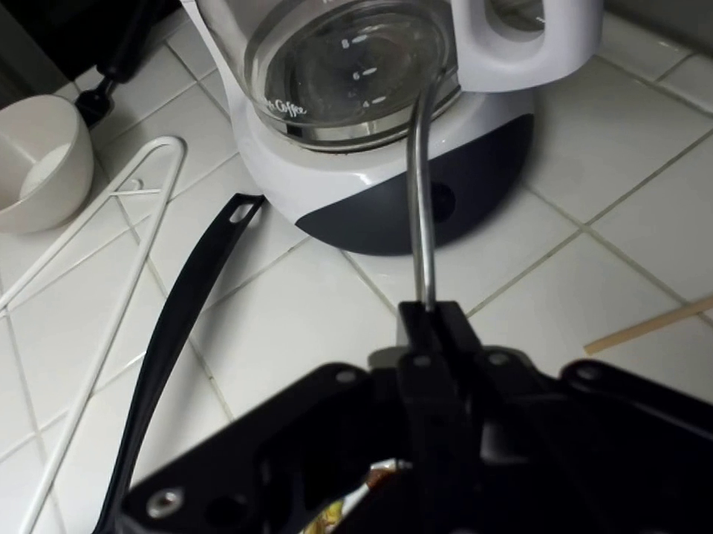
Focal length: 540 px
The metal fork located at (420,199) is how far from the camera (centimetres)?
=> approximately 18.1 cm
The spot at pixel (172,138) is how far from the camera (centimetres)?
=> approximately 44.4 cm
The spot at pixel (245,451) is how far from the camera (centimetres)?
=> approximately 9.5 cm
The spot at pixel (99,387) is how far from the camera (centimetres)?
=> approximately 34.2 cm
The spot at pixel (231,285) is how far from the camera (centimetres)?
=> approximately 35.6 cm
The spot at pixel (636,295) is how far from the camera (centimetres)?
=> approximately 28.2 cm
